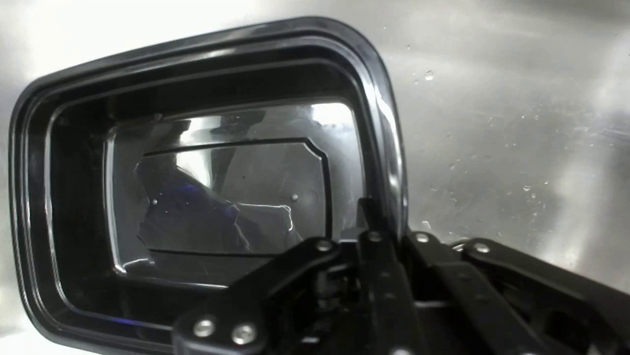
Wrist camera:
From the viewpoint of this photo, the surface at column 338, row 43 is 15.1 cm away.
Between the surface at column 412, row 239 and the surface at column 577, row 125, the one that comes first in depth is the surface at column 412, row 239.
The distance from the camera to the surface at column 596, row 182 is 28.6 cm.
